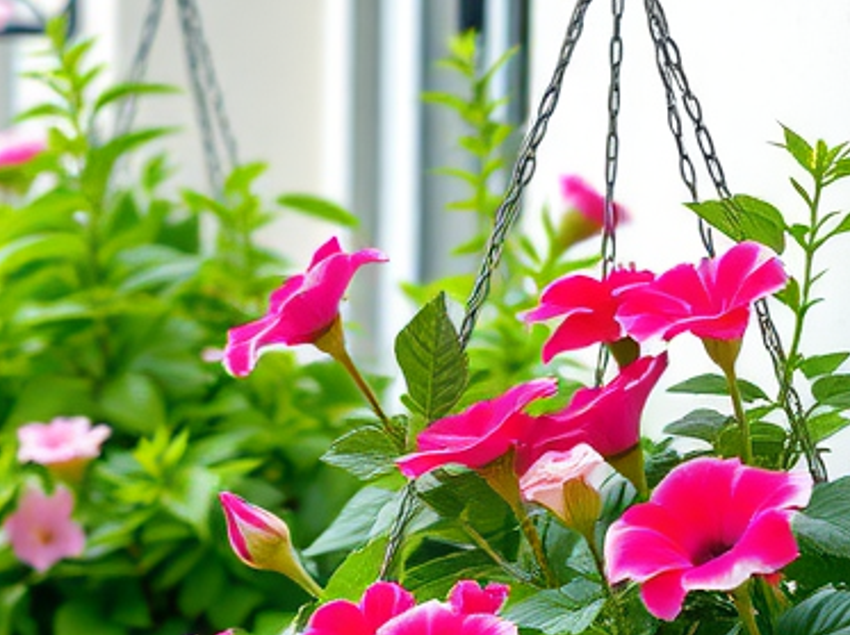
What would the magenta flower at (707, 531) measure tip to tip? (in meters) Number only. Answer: 0.1
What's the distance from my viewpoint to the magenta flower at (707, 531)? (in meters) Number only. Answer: 1.6
